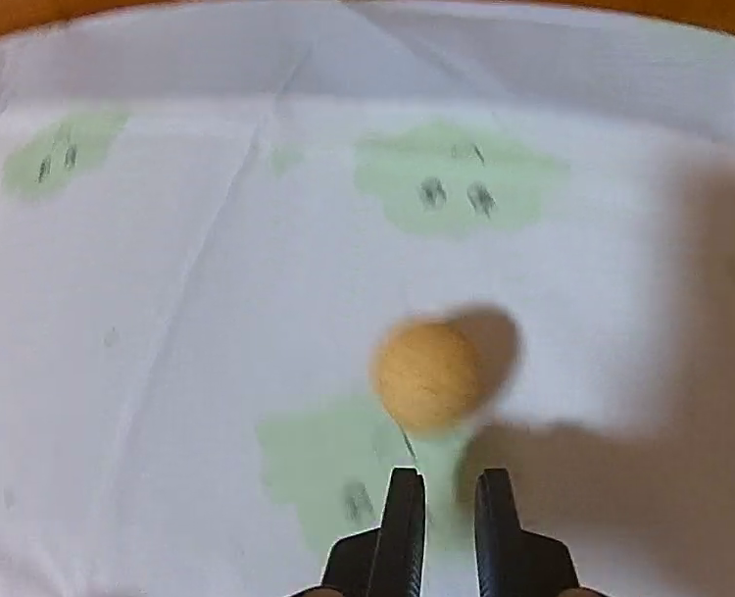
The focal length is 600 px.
Relative to the small tan ball-shaped fruit at pixel <434, 374>, the point at <692, 210> is further back by 30 mm.
The distance between the lens and the point at <654, 188> is 169 mm.
The range from the camera to the point at <152, 138> is 219 mm.
Between the point at <372, 404> and the point at <183, 0>, the one that comes first in depth is the point at <372, 404>.
Along the camera's viewing axis, the point at <253, 416> is 159 mm out.
The actual distance between the point at <183, 0> and the small tan ball-shaped fruit at pixel <434, 374> is close to 265 mm.
The depth at the point at <530, 595> is 79 mm.
